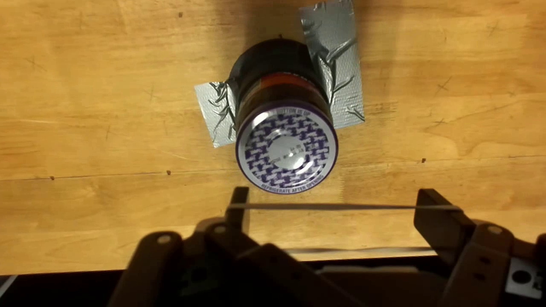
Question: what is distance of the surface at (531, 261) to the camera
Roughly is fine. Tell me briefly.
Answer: 109 millimetres from the camera.

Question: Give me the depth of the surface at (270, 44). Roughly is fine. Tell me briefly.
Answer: Estimated at 282 millimetres.

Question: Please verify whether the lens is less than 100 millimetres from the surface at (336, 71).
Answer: no

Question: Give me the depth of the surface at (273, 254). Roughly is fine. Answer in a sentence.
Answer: It's about 93 millimetres away.

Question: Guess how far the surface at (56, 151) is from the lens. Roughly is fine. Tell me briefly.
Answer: 341 millimetres, roughly.

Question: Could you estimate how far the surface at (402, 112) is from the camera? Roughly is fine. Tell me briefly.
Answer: Somewhere near 324 millimetres.

